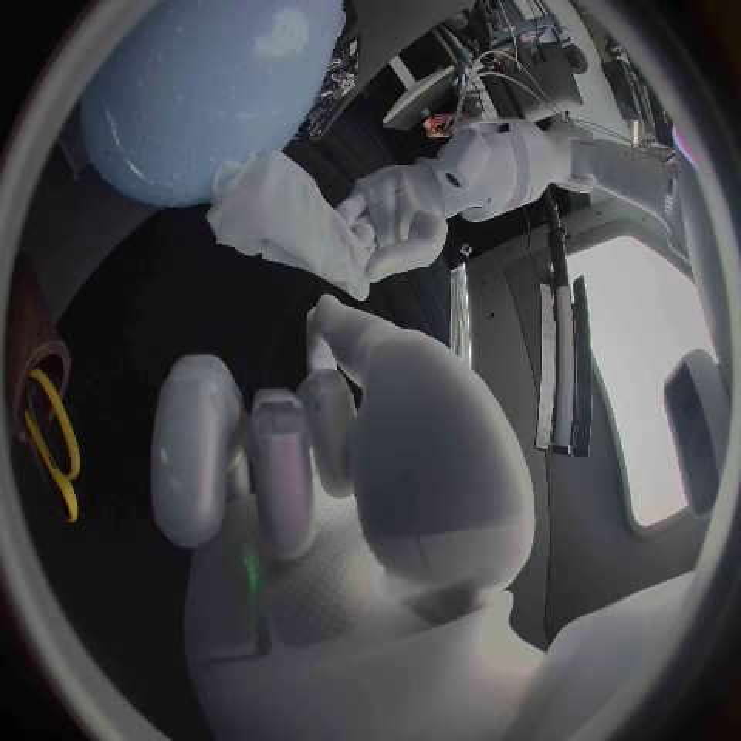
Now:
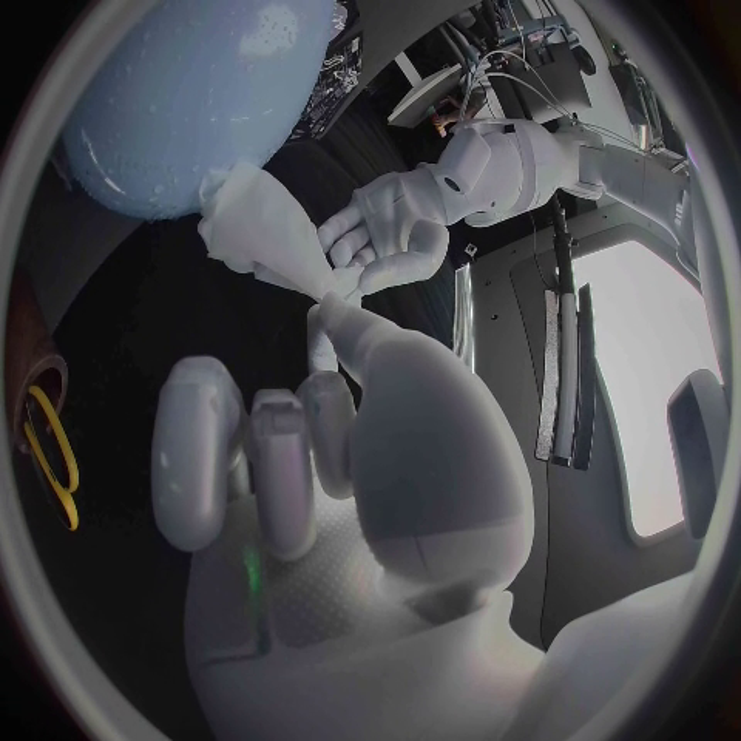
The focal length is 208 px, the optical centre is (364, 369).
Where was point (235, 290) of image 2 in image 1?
[235, 292]
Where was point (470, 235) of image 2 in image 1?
[466, 230]
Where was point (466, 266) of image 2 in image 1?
[462, 266]
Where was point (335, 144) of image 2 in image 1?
[331, 147]
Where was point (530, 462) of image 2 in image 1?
[529, 455]
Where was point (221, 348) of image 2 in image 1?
[222, 346]
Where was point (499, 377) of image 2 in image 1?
[496, 374]
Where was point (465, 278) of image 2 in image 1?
[461, 278]
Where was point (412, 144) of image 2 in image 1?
[405, 146]
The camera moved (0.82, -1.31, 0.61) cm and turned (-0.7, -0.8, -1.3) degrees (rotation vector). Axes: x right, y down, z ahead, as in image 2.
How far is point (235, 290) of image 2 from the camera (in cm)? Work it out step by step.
Match in image 1: (235, 292)
Lens distortion: too large to triangulate
Estimated depth ≈ 52.1 cm
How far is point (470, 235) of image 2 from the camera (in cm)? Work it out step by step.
Match in image 1: (466, 230)
Lens distortion: too large to triangulate
Estimated depth ≈ 228.4 cm
